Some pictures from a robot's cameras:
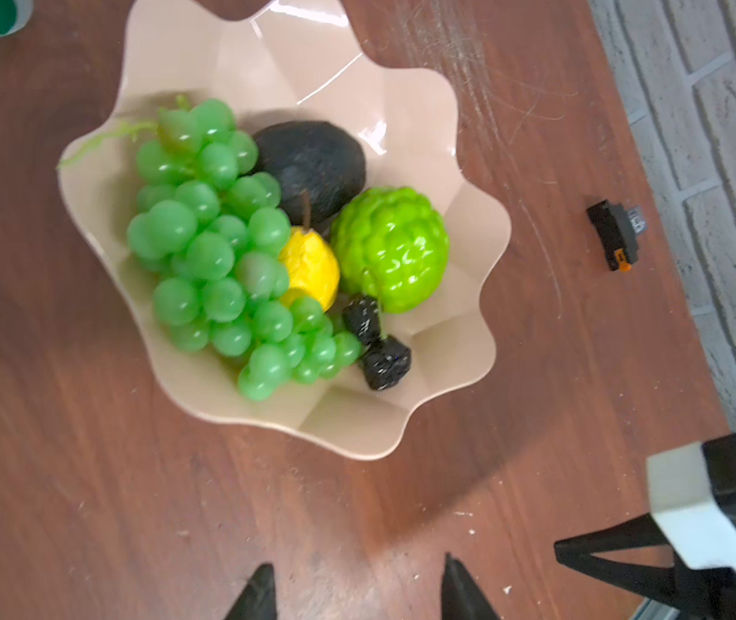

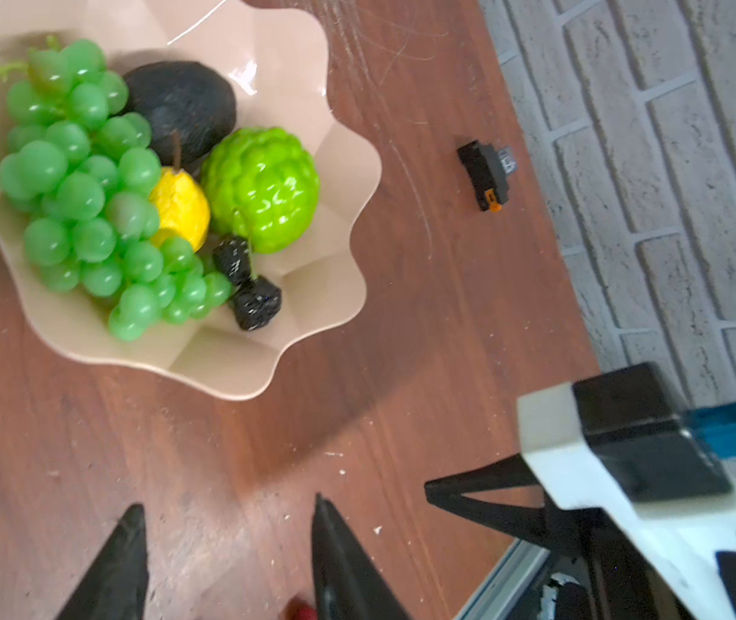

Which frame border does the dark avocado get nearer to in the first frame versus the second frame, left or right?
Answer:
right
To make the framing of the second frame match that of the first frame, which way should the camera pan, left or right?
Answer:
left
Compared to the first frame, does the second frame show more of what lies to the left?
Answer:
no
